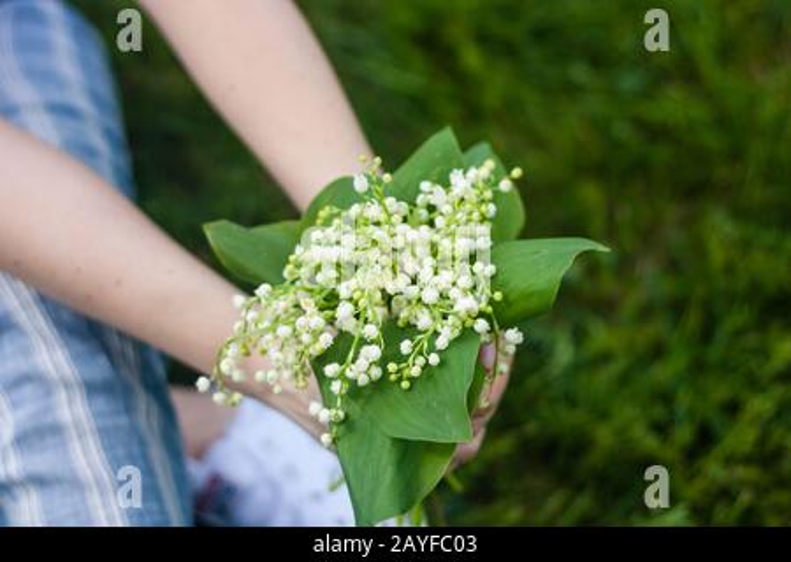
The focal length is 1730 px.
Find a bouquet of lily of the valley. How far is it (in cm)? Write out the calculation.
Position in the image: (392, 311)
Edges: (322, 441), (487, 146)
Apparent size = √((487 - 322)² + (441 - 146)²) = 338 px
Real size ≈ 17.5 cm
Distance from the camera = focal length · real size / apparent size = 1730 · 17.5 / 338 = 89.6 cm
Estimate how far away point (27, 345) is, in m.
1.07
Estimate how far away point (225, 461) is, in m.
1.26
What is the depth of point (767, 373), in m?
1.34
